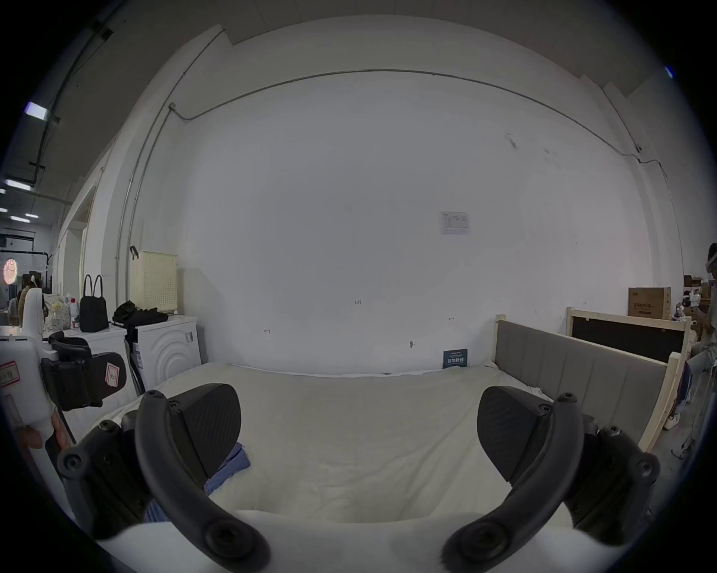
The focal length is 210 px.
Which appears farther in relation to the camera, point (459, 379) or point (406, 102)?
point (406, 102)

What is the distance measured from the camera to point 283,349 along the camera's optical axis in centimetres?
136.2

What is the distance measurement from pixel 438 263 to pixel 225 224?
5.268 ft

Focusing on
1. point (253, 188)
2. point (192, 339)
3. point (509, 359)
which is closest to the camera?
point (509, 359)

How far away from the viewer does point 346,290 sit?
1.34 meters

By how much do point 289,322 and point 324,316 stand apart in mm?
250

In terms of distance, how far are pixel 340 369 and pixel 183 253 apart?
1673mm

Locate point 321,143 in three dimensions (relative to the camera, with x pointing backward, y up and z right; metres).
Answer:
(-1.363, 1.098, -0.282)

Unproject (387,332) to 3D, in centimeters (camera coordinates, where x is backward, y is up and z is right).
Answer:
(-131.5, -29.0, 17.9)

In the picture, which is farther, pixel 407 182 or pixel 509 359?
pixel 407 182

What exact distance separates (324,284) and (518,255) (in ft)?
4.62

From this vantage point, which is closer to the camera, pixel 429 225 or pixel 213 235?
pixel 429 225

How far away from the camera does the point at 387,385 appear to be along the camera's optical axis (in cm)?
107.4

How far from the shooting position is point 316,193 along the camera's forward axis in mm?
1360

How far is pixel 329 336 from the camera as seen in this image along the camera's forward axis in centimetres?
134.0

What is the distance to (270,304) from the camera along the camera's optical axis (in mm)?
1376

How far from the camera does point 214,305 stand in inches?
55.69

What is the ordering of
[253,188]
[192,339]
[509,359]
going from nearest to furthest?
[509,359]
[192,339]
[253,188]

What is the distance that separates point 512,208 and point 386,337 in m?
1.34

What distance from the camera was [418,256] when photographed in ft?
4.29

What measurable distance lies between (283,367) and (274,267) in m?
0.70

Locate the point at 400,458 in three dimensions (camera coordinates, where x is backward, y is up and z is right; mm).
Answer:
(-515, -539, 132)

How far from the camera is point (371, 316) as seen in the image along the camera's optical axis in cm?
132.5
